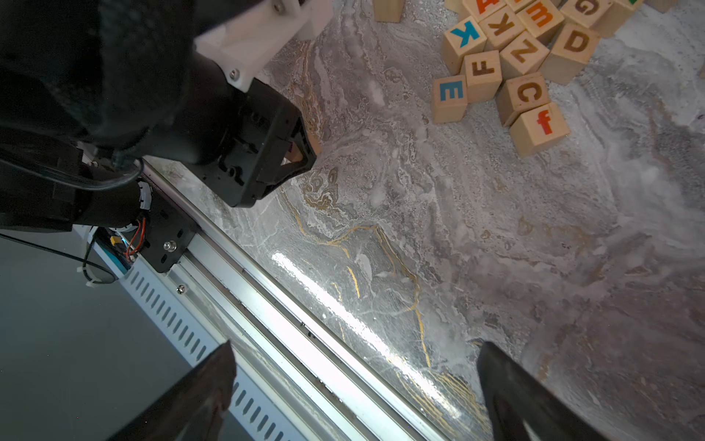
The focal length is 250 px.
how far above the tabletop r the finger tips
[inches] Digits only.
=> 6
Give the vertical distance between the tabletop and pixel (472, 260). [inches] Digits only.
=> 0
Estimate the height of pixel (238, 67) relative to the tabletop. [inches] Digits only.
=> 6
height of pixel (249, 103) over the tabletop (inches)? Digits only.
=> 6
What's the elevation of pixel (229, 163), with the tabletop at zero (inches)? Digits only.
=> 5
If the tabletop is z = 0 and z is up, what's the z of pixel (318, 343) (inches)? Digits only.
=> 0
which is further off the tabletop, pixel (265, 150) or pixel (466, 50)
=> pixel (265, 150)
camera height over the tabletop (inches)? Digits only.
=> 10
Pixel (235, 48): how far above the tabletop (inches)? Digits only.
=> 6
